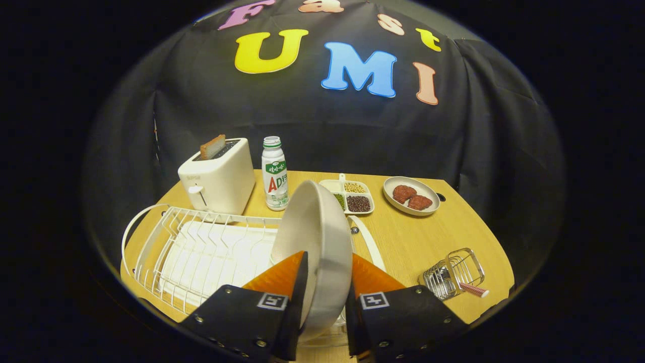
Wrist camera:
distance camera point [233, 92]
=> 50.2 centimeters
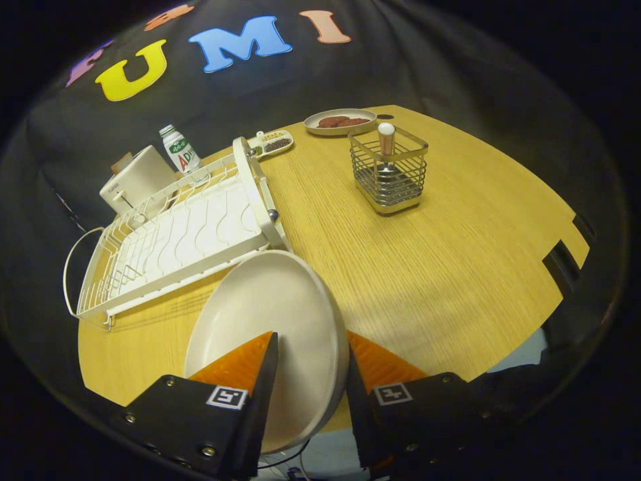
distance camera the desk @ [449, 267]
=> 19.7 centimeters
